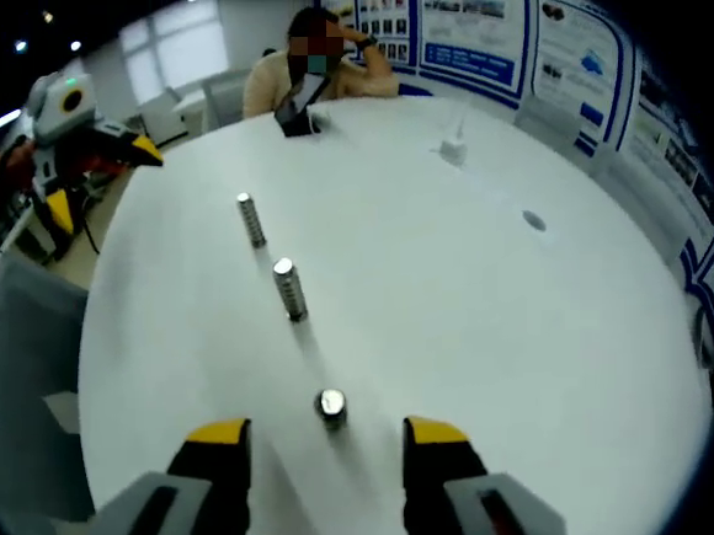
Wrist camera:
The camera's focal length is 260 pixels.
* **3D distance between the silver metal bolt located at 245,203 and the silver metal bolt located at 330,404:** 179 mm
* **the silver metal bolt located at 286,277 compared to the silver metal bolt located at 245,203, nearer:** the silver metal bolt located at 286,277
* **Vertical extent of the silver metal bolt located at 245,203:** 57 mm
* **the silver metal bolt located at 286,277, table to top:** 57 mm
